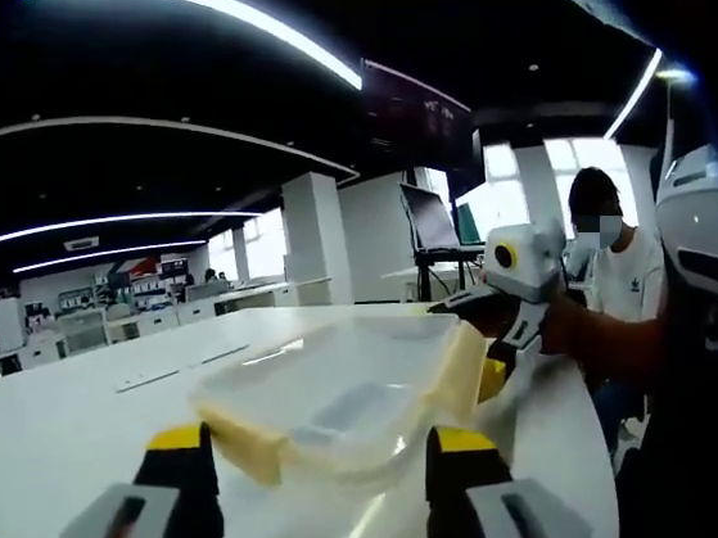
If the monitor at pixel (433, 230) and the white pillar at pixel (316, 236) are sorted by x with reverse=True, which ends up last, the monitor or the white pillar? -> the white pillar
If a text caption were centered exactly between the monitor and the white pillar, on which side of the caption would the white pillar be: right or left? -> left
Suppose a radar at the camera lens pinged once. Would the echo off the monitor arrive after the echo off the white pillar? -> no
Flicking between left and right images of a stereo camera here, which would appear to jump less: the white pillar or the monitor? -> the white pillar
